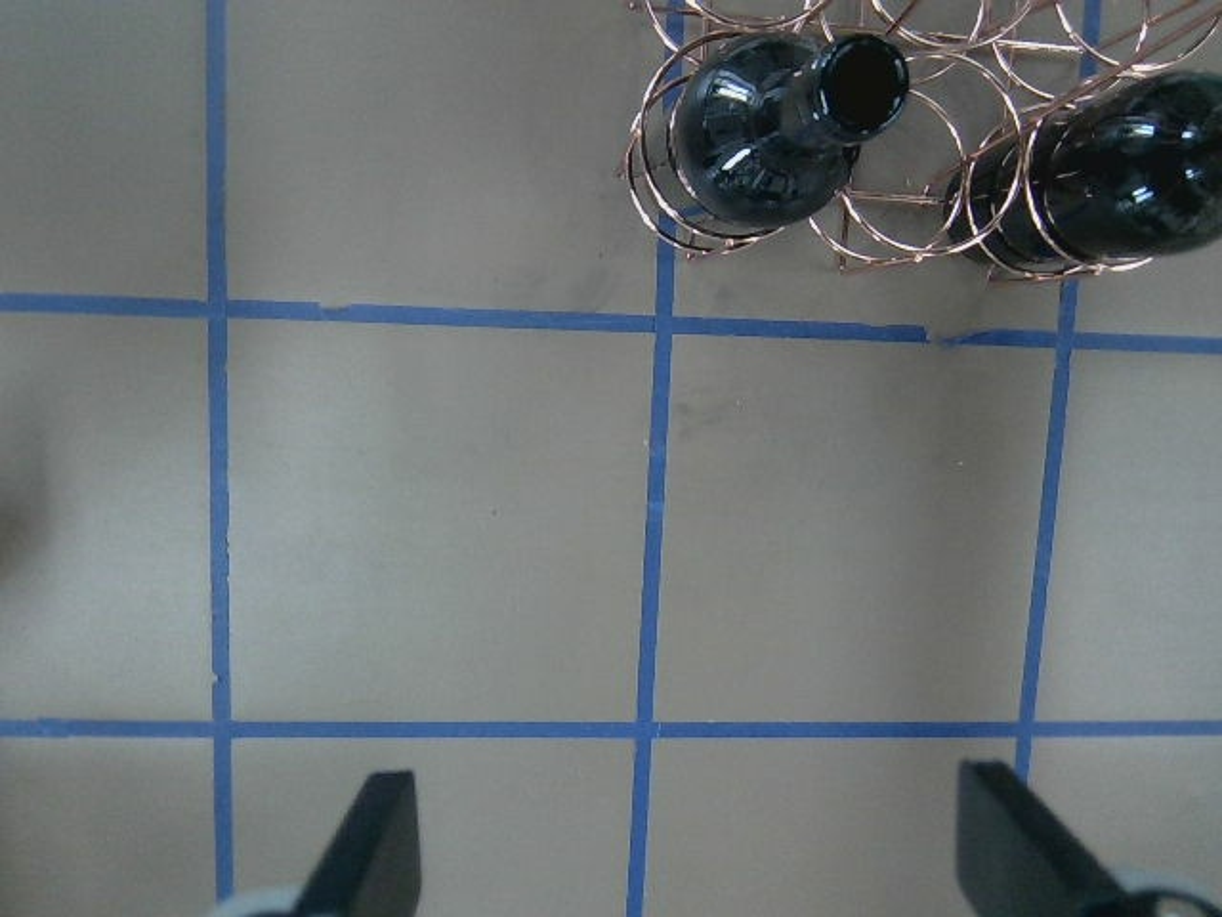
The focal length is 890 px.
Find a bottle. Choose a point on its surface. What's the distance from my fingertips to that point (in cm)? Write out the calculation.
Where the fingertips would meet: at (680, 778), depth ≈ 16.0 cm
Bottle: at (774, 113), depth ≈ 30.1 cm
Forward = object depth − fingertip depth = 30.1 − 16.0 = 14.1 cm
Right of the fingertips ≈ 4.2 cm
Down from the fingertips ≈ -17.4 cm
Total distance = √(forward² + right² + down²) = √(14.1² + 4.2² + (-17.4)²) = 22.8 cm
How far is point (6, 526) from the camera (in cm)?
49.0
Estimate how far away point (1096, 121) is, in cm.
36.5
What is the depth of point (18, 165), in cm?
46.7
